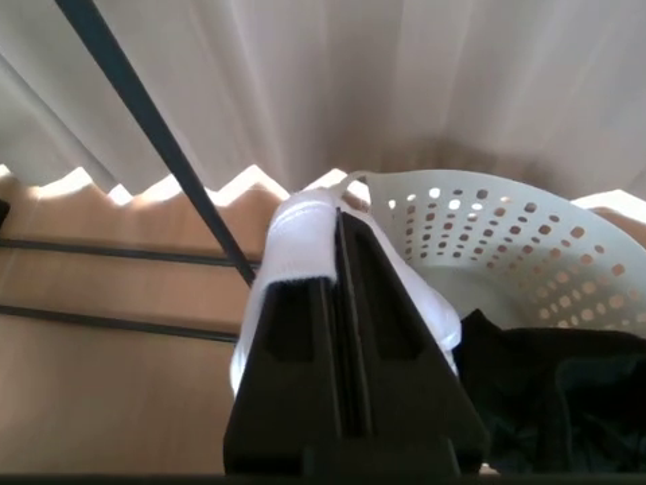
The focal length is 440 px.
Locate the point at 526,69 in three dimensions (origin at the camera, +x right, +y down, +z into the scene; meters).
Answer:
(0.286, -0.243, 0.635)

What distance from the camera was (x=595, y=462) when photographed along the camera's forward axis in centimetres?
44.3

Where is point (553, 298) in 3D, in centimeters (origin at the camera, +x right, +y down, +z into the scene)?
(38.2, 9.3, 75.1)

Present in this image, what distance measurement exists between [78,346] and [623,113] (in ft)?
3.601

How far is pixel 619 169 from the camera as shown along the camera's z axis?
0.833 metres

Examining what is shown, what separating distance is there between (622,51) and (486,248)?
0.343 meters

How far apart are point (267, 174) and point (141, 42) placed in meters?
0.423

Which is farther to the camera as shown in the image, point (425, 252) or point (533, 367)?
point (425, 252)

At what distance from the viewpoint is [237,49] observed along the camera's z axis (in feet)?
2.139

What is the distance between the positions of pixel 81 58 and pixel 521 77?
706mm

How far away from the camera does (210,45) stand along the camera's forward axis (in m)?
0.714

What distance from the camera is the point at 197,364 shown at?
883 mm

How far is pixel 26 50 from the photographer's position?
679 mm

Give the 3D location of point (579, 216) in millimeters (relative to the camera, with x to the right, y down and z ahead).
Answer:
(354, -36, 629)

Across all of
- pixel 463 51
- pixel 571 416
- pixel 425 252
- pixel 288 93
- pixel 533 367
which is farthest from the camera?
pixel 425 252

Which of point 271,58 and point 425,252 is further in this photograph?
point 425,252

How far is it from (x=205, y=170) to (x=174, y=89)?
0.228 metres

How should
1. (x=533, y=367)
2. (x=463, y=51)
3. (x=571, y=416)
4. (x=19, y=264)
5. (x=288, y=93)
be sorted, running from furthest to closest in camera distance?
(x=19, y=264) > (x=288, y=93) > (x=463, y=51) > (x=533, y=367) > (x=571, y=416)

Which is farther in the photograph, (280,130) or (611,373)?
(280,130)

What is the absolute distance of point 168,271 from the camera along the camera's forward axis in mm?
984

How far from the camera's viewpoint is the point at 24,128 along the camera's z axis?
934mm

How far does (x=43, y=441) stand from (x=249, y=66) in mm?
816

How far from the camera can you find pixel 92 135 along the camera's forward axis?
86.0cm
